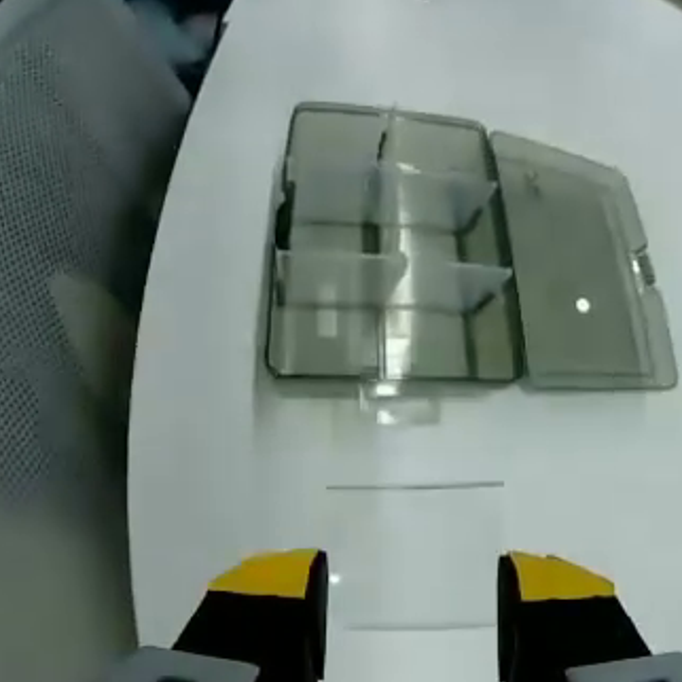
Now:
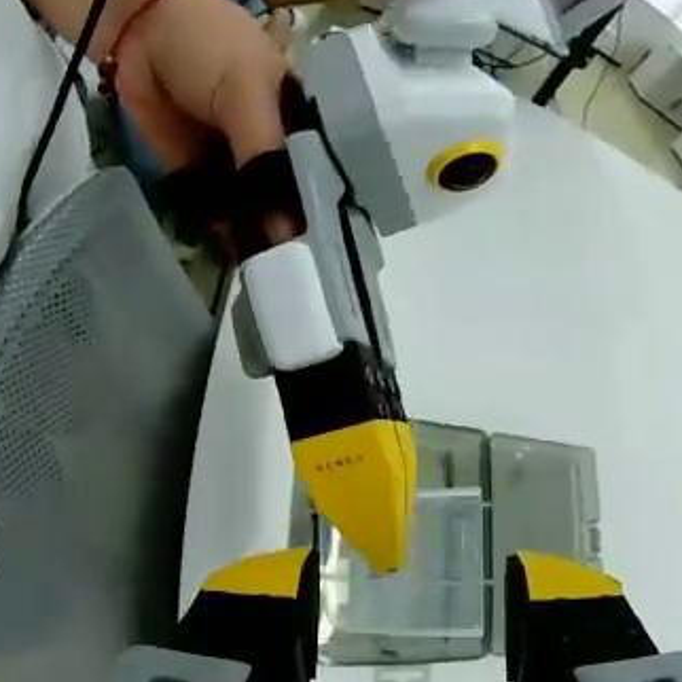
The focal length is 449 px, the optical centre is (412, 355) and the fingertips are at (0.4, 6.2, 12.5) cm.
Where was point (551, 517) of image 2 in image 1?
[585, 245]
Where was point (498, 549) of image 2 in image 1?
[519, 261]
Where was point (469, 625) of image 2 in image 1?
[494, 348]
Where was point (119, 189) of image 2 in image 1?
out of view
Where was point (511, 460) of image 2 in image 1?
[523, 175]
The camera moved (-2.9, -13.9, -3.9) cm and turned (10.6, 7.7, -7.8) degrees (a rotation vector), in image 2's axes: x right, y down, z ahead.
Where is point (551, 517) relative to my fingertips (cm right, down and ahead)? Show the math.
Same point in image 1: (585, 245)
Lens distortion: too large to triangulate
Estimated depth ~ 32.8 cm
Right of the camera ~ 11.1 cm
Down from the camera ~ 12.9 cm
From the fingertips = (right, down, depth) - fingertips = (11.1, 12.9, 32.8) - (0.4, 6.2, 12.5) = (10.7, 6.7, 20.3) cm
Would closing now pinch that exact spot? no
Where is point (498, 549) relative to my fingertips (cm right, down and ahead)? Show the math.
Same point in image 1: (519, 261)
Lens distortion: too large to triangulate
Estimated depth ~ 29.6 cm
Right of the camera ~ 6.2 cm
Down from the camera ~ 13.9 cm
From the fingertips = (right, down, depth) - fingertips = (6.2, 13.9, 29.6) - (0.4, 6.2, 12.5) = (5.8, 7.7, 17.1) cm
Would closing now pinch that exact spot? no
